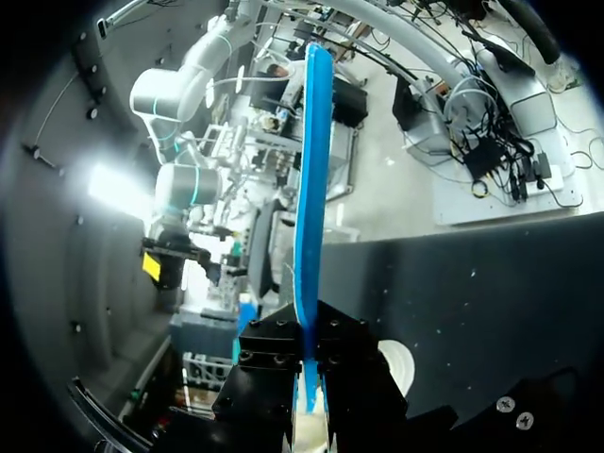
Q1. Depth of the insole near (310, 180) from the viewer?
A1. 0.07 m.

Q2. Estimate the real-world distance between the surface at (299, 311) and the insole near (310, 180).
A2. 0.06 m.

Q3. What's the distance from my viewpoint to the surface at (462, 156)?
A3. 0.65 m.

